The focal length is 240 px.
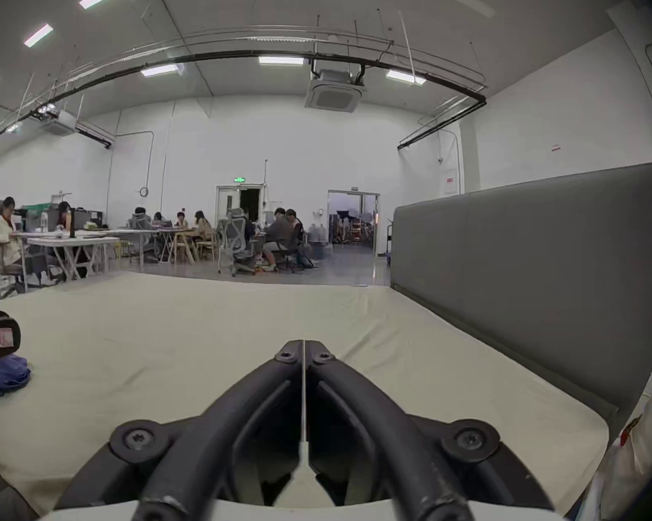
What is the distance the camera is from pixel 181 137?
6072mm

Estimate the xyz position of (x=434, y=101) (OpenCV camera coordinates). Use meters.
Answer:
(3.766, -5.174, 6.246)

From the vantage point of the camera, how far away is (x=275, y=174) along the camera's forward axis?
6878 millimetres

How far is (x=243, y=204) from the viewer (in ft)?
22.464

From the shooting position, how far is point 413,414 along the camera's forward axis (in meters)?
0.401

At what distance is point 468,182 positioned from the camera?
6543 mm

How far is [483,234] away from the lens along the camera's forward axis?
0.714m

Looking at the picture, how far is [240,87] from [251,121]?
4.044 ft

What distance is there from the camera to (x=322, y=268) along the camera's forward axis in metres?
5.237

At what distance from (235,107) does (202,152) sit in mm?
1862

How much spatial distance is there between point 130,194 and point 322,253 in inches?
266.38

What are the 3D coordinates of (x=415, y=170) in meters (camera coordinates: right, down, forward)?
(3.221, -3.092, 7.643)

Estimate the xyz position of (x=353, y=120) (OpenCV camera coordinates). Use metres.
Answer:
(1.017, -4.644, 7.034)

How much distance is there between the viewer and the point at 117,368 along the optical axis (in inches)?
15.40

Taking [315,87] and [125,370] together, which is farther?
[315,87]

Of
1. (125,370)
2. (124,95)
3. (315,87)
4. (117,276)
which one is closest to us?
(125,370)

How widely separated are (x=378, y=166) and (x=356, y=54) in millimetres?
3784

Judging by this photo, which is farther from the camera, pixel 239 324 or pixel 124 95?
pixel 124 95

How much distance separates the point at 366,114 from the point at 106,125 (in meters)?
9.849

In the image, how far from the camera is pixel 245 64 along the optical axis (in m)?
4.713

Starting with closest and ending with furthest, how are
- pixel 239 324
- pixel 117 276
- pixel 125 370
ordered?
pixel 125 370
pixel 239 324
pixel 117 276

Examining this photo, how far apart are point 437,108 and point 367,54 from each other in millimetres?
3713

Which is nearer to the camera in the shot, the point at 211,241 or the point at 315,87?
the point at 315,87
